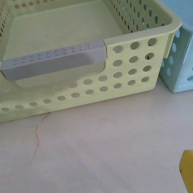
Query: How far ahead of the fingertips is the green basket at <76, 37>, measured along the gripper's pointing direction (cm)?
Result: 23.5 centimeters
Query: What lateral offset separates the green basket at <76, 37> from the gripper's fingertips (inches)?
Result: left by 0.7 inches
